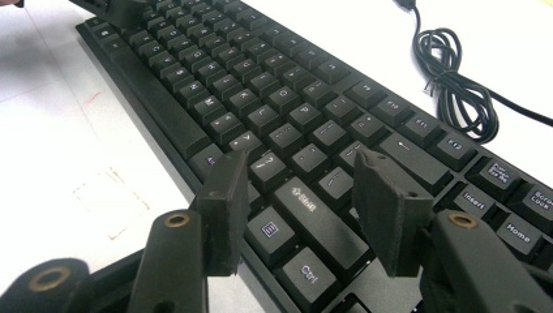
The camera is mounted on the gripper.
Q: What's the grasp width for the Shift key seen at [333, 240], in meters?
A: That'd be about 0.016 m.
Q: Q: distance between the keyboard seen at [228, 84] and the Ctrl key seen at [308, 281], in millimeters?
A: They're about 123 mm apart.
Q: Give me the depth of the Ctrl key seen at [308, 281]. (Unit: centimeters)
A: Roughly 10.8 cm.
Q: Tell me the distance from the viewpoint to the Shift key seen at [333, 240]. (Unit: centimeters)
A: Approximately 11.7 cm.
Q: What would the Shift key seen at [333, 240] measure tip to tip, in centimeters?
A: close to 4.7 cm
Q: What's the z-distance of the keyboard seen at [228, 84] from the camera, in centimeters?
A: The camera is 17.7 cm from the keyboard seen at [228, 84].
